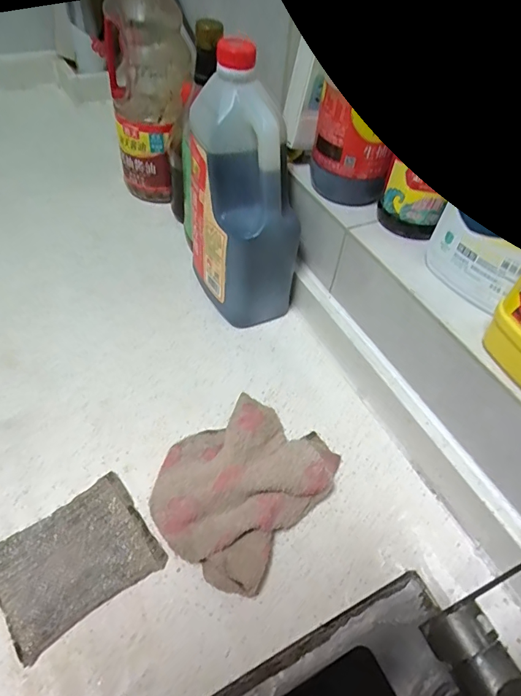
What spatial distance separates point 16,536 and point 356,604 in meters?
0.276

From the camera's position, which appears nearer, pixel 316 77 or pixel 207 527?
pixel 207 527

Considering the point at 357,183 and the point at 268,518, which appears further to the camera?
the point at 357,183

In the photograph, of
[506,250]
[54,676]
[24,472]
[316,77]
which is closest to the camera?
[54,676]

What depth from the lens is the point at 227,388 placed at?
48.5 centimetres

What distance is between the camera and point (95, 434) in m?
0.437

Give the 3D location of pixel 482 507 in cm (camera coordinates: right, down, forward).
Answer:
(18.7, 13.4, 38.8)

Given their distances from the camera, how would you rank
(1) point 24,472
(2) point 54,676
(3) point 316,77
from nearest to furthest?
(2) point 54,676
(1) point 24,472
(3) point 316,77

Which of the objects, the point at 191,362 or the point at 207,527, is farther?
the point at 191,362

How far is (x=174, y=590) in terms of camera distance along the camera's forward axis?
0.361 m

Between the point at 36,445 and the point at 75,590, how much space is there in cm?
14.1

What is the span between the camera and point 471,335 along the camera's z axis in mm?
379

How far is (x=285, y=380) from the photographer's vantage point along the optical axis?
0.503 metres

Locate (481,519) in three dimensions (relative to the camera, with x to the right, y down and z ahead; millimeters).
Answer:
(187, 145, 390)

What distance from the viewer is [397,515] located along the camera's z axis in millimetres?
418

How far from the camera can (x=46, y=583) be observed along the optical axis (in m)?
0.348

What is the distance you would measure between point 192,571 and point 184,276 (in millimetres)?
355

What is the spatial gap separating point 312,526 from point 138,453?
0.171 meters

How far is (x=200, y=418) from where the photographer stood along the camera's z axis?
0.458 m

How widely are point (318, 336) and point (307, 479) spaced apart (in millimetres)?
209

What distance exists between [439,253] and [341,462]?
21.5 centimetres

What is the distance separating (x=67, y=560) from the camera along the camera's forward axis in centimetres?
36.0

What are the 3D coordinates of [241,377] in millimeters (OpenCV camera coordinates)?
(-20, 31, 497)
